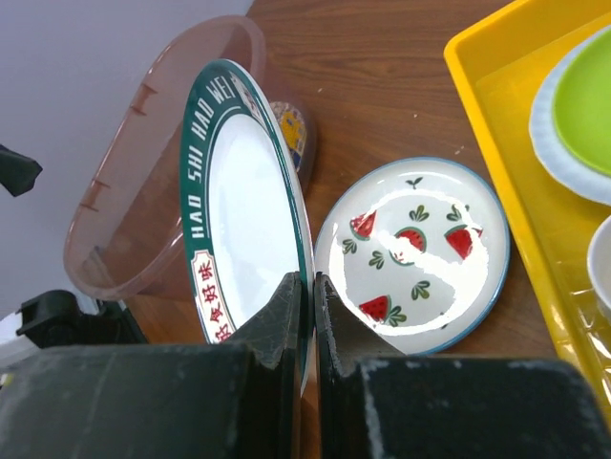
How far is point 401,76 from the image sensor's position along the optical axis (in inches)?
19.46

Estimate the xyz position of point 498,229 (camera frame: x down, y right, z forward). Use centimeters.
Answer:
(-0.5, 15.9, 31.9)

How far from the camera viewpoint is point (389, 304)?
14.45 inches

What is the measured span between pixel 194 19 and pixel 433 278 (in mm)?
785

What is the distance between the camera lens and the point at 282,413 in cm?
5.7

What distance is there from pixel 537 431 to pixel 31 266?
3.286 ft

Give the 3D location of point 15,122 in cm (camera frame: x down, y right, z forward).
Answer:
(-21.1, -55.8, 69.6)

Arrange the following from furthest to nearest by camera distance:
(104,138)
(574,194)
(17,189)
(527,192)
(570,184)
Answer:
(104,138) → (17,189) → (527,192) → (574,194) → (570,184)

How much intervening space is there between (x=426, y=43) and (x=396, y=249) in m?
0.292

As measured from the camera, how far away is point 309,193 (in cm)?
51.7

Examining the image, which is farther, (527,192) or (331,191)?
(331,191)

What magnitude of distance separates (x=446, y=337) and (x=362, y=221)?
0.519 feet

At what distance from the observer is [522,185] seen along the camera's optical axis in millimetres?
348

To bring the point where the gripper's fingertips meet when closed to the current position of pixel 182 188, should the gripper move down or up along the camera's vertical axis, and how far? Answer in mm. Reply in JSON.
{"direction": "up", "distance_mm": 54}

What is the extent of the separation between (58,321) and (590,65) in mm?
723

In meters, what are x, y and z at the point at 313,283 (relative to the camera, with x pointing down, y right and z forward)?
(0.017, 0.000, 0.133)

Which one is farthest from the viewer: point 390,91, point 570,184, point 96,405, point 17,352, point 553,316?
point 17,352

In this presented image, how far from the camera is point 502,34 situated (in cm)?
37.2

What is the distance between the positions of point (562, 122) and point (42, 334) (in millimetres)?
704

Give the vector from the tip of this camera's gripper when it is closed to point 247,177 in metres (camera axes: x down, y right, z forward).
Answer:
(-0.053, -0.038, 0.079)

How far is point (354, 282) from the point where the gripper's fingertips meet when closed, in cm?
25.8

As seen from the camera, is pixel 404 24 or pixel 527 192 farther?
pixel 404 24

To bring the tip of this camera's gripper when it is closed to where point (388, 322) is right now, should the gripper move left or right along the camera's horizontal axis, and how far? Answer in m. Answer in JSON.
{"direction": "right", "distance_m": 0.073}

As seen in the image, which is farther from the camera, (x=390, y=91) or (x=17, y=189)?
(x=390, y=91)

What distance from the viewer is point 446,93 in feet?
1.448

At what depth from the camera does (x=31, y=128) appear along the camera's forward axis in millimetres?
714

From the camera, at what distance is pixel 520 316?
314mm
